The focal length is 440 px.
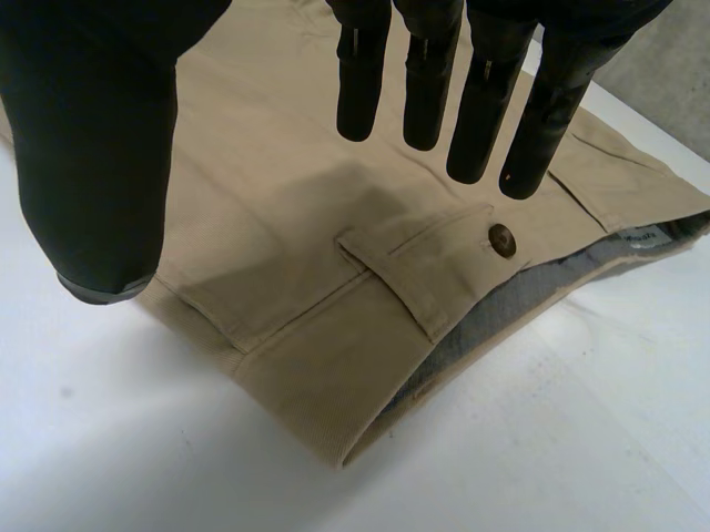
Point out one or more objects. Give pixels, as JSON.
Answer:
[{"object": "pale tag", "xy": [655, 236]}, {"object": "brown button", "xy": [505, 238]}]

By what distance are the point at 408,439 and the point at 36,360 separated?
118mm

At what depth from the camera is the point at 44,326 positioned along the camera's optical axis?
0.13m

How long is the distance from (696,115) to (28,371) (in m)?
0.74

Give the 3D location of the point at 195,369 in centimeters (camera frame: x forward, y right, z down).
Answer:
(13.8, -4.9, 3.4)

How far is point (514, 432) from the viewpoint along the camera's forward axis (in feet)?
0.54

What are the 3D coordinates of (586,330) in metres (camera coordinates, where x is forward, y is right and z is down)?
(0.222, 0.120, 0.035)

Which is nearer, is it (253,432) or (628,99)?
(253,432)

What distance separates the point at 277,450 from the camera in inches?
5.18

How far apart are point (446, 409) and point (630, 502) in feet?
0.26

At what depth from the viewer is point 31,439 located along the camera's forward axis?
0.375 feet

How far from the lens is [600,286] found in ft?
0.83

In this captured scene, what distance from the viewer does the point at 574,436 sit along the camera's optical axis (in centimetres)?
17.4

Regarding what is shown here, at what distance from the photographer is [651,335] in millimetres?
241

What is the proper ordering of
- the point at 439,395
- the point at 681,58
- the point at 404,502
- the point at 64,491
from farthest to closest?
the point at 681,58 → the point at 439,395 → the point at 404,502 → the point at 64,491

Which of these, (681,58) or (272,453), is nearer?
(272,453)

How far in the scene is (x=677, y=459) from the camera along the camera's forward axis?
186mm

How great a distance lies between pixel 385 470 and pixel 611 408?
117mm
